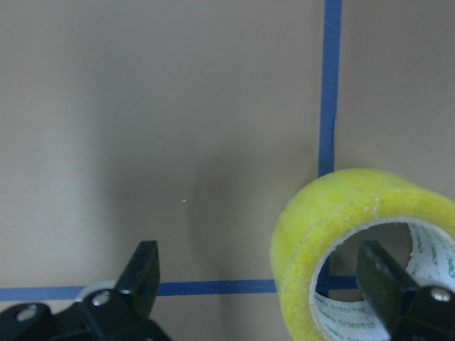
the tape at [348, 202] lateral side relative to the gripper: right
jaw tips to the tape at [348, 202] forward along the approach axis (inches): 0.5
